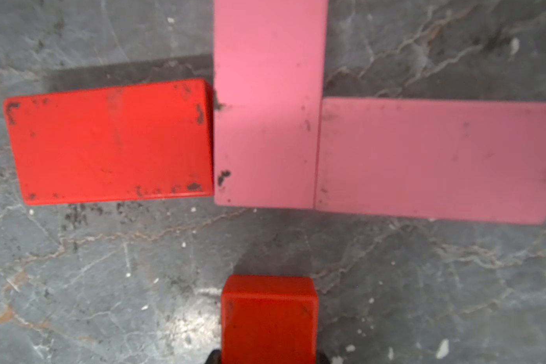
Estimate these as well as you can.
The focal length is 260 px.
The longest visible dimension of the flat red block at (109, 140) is 6.2 centimetres.
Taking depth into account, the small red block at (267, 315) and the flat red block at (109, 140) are 6.7 centimetres apart.
